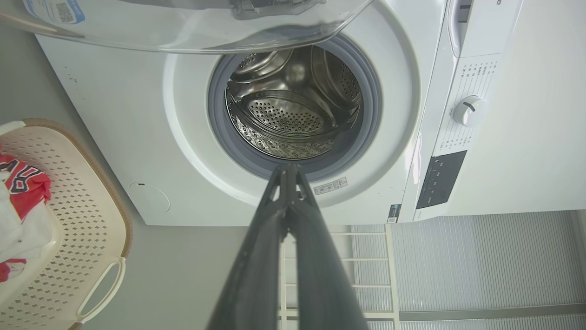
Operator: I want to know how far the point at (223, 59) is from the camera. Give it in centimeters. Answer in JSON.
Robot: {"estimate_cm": 40.8}
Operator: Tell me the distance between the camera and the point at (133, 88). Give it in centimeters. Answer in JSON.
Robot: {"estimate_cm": 42.8}
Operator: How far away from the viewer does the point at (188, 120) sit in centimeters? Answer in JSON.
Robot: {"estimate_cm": 47.3}
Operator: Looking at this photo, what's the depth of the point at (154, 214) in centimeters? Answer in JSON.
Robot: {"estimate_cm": 62.9}
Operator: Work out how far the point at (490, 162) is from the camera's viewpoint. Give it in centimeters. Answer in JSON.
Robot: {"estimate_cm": 52.5}
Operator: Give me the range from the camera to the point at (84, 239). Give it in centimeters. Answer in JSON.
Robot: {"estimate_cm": 44.1}
